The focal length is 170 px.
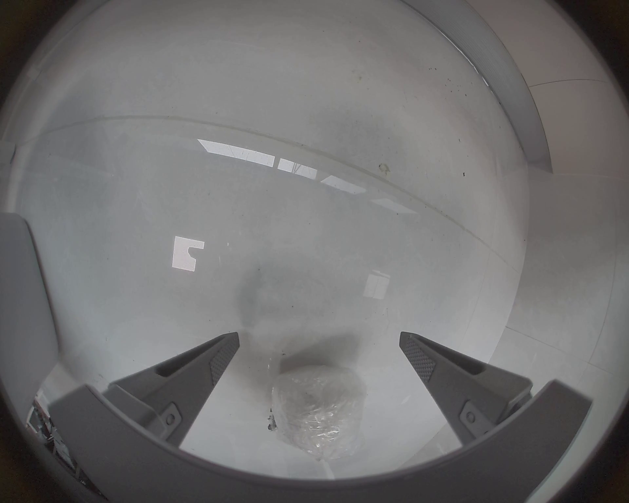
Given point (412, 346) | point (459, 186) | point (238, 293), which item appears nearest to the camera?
point (412, 346)

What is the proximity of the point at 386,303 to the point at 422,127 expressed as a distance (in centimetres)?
17.3

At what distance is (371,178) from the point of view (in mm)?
117

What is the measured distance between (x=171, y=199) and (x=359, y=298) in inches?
5.76

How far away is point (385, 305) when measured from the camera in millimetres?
140

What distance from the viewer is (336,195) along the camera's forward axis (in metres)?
0.111

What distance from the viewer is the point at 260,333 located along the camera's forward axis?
10.9cm

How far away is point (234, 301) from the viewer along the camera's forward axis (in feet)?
0.329

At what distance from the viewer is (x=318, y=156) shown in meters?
0.103

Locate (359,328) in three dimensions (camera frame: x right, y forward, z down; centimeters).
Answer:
(3.9, 13.5, 6.6)

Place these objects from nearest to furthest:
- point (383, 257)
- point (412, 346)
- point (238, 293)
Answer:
point (412, 346) < point (238, 293) < point (383, 257)

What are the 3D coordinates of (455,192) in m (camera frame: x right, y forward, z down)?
(0.160, 0.153, -0.068)

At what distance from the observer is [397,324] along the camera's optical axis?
15.0 cm

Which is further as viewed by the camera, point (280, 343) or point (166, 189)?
point (280, 343)

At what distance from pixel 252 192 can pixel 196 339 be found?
0.348 feet

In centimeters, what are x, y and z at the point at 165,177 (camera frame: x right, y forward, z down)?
(-8.8, 7.6, -4.4)

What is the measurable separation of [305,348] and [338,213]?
10.4 cm

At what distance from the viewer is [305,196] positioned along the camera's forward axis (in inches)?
4.11

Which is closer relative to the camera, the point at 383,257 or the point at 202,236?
the point at 202,236

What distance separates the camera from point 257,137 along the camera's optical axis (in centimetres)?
8.9

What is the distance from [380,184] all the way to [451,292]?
16.9 centimetres

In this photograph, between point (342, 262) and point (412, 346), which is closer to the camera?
point (412, 346)

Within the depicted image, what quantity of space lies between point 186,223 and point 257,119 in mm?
78
